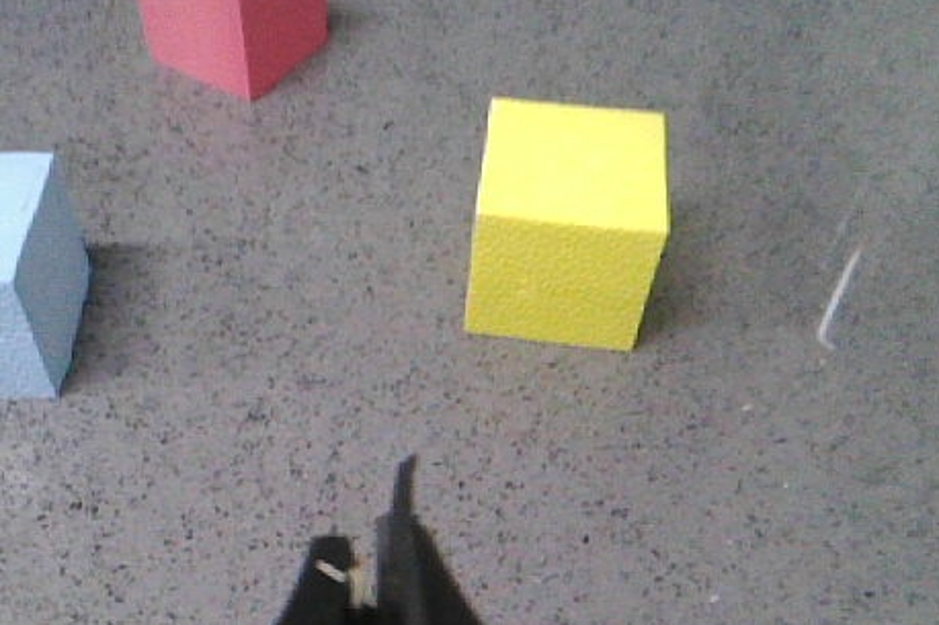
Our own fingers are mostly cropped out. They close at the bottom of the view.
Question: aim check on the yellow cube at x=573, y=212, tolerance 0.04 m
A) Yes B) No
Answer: B

